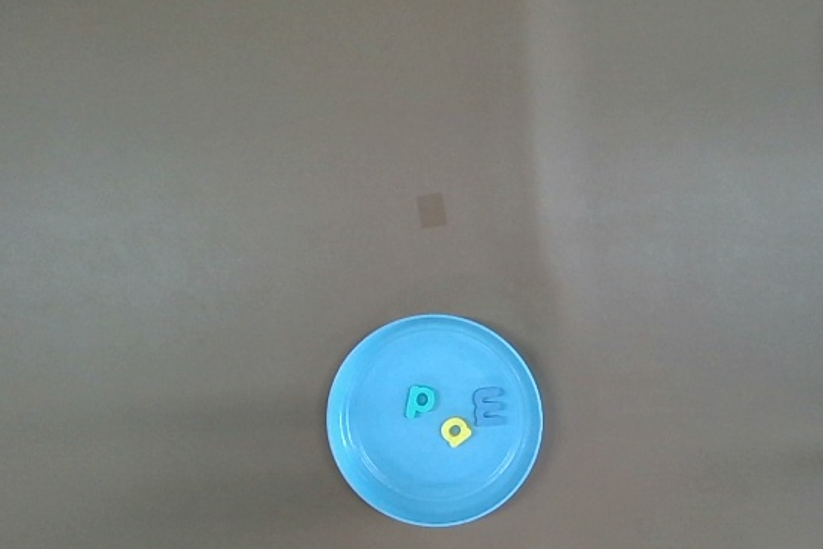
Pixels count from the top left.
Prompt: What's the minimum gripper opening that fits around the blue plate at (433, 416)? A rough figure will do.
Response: 20cm

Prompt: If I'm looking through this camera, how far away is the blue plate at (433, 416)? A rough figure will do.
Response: 55cm

